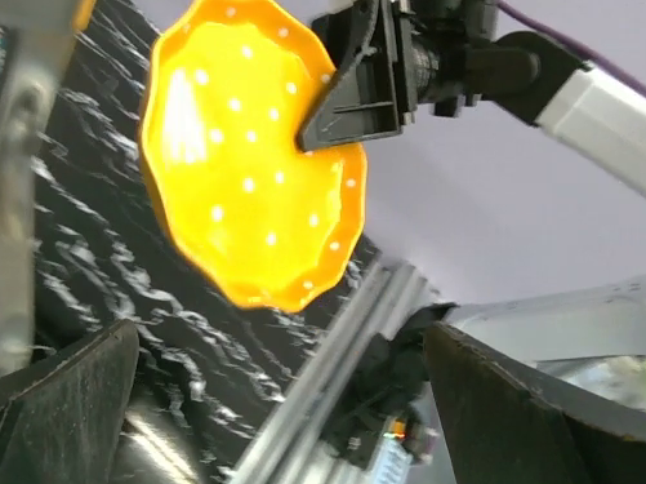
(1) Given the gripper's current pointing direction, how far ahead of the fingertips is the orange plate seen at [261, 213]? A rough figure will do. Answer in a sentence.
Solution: The approach-axis offset between the TCP and the orange plate seen at [261, 213] is 16 centimetres.
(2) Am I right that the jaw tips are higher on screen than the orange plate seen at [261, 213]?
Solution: No.
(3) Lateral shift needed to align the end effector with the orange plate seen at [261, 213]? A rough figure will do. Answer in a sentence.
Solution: The sideways correction needed to align the end effector with the orange plate seen at [261, 213] is 2 centimetres left.
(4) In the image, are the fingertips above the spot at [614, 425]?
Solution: Yes.
